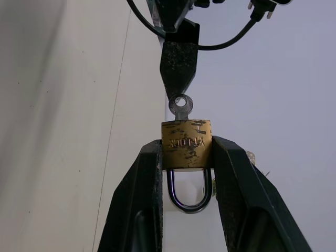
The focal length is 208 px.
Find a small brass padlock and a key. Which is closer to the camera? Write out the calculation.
Small brass padlock: at (186, 143), depth ~ 9.4 cm
Key: at (180, 108), depth ~ 11.6 cm
Compare the depths: 9.4 < 11.6
Closer to the camera: small brass padlock
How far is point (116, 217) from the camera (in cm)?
6.1
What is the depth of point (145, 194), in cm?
6.4
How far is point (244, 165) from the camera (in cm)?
7.1
